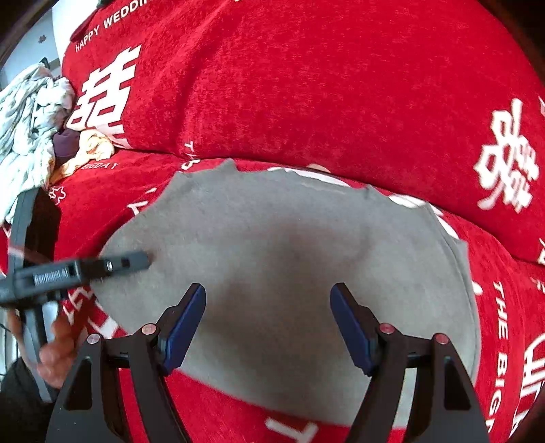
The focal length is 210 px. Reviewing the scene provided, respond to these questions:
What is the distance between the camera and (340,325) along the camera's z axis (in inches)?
3.77

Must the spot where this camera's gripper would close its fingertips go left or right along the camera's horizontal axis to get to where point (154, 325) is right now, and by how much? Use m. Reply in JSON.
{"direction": "left", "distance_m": 0.049}

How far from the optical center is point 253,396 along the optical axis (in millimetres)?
124

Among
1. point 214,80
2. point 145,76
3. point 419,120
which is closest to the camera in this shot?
point 419,120

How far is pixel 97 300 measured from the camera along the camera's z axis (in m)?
0.172

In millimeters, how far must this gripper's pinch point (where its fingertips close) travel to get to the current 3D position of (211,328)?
69

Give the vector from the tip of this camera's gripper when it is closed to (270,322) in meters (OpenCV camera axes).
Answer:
(0.002, 0.035, 0.028)

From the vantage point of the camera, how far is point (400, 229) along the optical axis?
22.9 cm

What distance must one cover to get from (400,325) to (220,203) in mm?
247

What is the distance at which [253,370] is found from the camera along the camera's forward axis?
0.446 ft

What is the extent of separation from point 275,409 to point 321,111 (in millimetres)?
320

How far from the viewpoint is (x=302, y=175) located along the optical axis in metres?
0.328

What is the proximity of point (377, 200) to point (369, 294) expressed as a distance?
0.498ft

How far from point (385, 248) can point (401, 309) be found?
0.080 metres

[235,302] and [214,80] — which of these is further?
[214,80]

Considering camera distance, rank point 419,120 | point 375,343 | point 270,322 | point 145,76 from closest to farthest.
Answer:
point 375,343
point 270,322
point 419,120
point 145,76

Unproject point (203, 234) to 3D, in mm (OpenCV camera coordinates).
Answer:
(-71, 2, 224)

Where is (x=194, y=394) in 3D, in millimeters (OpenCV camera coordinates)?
(-59, 131, 125)

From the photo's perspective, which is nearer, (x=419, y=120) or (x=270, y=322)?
(x=270, y=322)

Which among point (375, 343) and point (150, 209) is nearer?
point (375, 343)

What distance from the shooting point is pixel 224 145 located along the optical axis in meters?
0.340

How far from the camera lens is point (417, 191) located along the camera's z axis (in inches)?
10.29

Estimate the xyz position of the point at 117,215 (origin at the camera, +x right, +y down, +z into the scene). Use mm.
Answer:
(-256, -28, 290)

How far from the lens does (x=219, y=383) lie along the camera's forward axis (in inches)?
5.15

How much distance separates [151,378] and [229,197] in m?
0.247

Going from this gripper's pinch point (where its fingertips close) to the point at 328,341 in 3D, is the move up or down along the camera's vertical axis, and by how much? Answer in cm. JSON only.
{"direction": "down", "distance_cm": 5.1}

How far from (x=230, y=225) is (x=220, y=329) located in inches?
4.71
